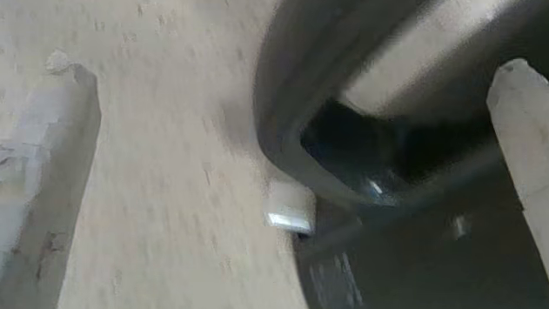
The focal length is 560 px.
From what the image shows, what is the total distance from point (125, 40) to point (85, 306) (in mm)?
101

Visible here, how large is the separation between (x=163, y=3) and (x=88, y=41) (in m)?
0.04

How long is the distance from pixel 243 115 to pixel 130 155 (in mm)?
48

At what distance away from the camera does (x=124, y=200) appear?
0.632 feet

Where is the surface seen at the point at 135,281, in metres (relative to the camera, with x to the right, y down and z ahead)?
(-0.046, 0.042, 0.185)

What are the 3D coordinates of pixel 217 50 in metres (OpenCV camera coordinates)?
(-0.024, -0.043, 0.230)

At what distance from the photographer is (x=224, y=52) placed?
23.1 centimetres

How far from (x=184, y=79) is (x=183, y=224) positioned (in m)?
0.06

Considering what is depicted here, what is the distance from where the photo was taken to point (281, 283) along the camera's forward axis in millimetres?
204

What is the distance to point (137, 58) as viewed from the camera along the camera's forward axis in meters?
0.21

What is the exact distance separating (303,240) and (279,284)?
0.02 metres

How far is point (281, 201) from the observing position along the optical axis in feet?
0.69

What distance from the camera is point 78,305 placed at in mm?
176

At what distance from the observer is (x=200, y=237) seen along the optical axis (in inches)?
7.82

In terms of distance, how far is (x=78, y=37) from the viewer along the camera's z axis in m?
0.21

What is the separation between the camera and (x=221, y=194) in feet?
0.68

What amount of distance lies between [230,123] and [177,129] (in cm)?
2.2

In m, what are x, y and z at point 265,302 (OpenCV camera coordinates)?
(-0.003, 0.052, 0.199)
